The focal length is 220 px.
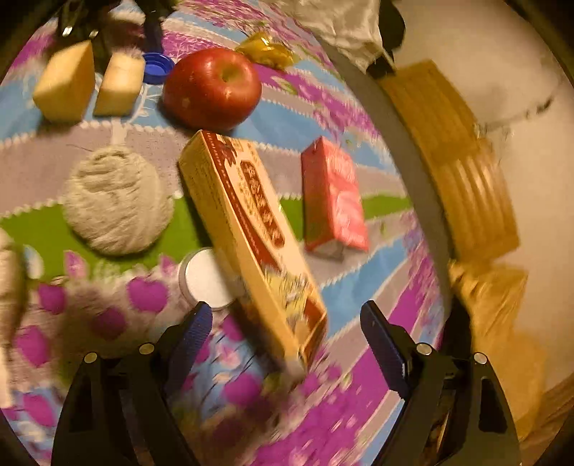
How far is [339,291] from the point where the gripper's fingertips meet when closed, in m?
0.114

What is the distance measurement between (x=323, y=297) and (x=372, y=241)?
0.160 m

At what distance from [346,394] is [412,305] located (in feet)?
0.923

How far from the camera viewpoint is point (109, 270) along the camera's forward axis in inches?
3.65

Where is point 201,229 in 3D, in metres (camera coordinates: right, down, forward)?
(-0.058, -0.009, 0.143)

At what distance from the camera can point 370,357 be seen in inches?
9.12

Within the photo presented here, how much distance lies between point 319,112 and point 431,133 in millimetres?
1269

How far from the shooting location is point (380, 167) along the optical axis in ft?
1.578

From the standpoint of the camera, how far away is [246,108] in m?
0.158

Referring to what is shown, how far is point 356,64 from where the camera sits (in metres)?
0.982

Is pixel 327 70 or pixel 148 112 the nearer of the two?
pixel 148 112

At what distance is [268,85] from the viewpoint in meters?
0.266

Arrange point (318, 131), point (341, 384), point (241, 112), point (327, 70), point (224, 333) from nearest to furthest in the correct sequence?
point (224, 333)
point (241, 112)
point (341, 384)
point (318, 131)
point (327, 70)

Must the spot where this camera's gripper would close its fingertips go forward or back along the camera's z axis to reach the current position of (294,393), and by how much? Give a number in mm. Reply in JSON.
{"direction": "forward", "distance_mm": 20}

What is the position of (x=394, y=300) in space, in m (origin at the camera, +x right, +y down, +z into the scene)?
(0.178, 0.094, 0.325)

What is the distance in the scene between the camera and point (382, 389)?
0.771 feet

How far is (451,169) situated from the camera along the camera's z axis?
1064mm

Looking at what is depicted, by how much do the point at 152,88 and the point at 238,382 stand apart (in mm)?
251

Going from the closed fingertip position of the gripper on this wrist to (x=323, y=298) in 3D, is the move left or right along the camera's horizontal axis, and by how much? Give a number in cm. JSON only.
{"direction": "right", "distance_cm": 3.5}

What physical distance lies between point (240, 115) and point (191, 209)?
0.296ft

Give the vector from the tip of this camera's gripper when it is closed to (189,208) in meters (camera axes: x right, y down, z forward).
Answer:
(-0.068, -0.061, 0.012)

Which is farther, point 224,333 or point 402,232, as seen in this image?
point 402,232

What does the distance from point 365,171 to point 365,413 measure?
16.15 inches

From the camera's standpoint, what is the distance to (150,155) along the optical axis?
13.1 cm

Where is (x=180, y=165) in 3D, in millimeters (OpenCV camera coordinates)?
(-75, -56, 137)

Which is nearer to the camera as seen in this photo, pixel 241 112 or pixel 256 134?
pixel 241 112

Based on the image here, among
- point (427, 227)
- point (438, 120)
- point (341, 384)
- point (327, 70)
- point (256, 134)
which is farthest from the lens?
point (438, 120)
